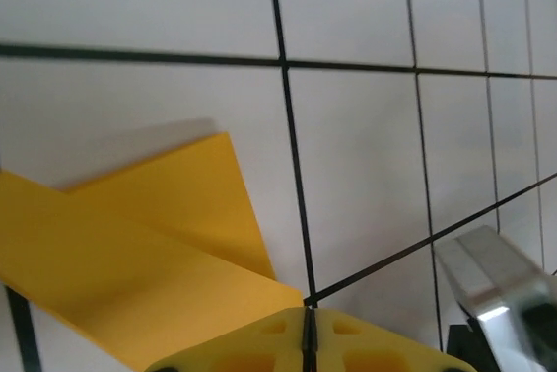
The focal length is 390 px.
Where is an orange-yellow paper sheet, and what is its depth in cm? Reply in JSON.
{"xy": [141, 292], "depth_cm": 11.5}
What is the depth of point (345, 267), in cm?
18.3
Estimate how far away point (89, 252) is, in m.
0.106
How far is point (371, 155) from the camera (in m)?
0.197
